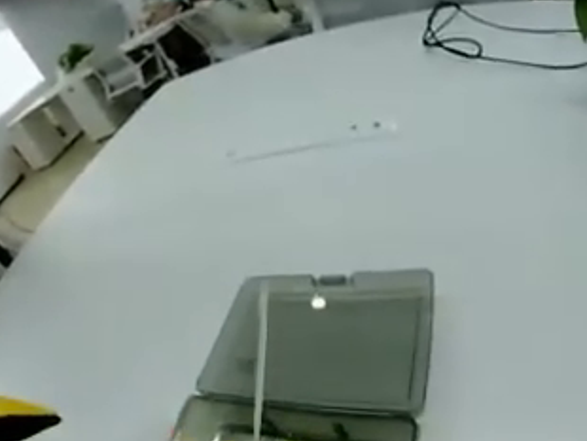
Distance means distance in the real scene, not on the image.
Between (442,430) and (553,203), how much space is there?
0.774 feet

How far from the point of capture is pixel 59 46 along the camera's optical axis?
462.0 cm

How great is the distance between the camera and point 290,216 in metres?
0.442

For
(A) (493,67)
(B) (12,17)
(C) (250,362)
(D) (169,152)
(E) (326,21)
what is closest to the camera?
(C) (250,362)

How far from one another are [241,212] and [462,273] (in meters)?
0.271

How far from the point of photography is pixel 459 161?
0.411 meters

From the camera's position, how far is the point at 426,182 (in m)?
0.405

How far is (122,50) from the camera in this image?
306.0 centimetres

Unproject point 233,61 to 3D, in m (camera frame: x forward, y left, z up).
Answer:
(1.067, 0.159, 0.454)

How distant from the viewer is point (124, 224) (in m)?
0.583

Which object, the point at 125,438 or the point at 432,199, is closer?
the point at 125,438

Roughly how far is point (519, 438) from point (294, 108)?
58.0 cm

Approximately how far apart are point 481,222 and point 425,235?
0.183 feet

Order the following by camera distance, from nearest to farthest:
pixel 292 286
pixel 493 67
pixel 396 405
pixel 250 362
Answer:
pixel 396 405 < pixel 250 362 < pixel 292 286 < pixel 493 67

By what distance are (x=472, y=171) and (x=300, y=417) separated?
11.91 inches

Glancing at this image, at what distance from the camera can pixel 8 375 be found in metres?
0.413

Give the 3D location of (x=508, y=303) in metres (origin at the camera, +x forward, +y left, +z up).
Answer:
(0.271, -0.166, -0.058)

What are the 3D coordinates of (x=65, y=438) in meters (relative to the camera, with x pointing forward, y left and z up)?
(0.309, 0.226, -0.214)

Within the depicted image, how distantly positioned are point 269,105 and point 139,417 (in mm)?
565

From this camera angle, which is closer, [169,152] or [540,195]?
[540,195]

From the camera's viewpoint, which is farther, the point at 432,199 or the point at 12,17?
the point at 12,17

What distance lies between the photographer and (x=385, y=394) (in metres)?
0.227

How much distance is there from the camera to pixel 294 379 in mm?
260
